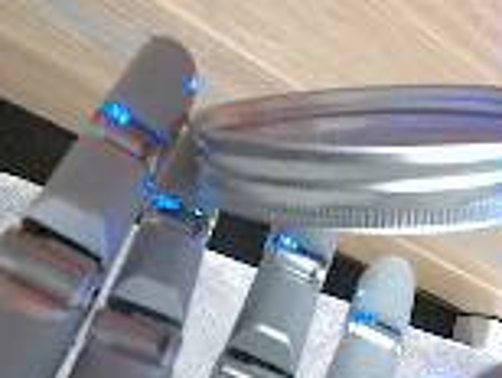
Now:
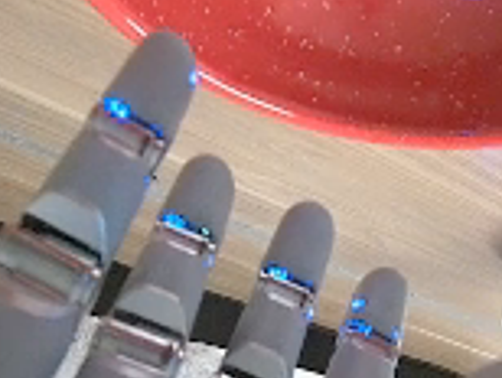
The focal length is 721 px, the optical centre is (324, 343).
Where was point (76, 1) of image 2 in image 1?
out of view
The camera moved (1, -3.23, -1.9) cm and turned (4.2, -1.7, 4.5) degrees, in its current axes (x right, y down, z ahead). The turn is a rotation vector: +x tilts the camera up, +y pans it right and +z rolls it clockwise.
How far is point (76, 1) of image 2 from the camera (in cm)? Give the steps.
In image 1: out of view, so can't triangulate
Estimated depth ~ 29.7 cm
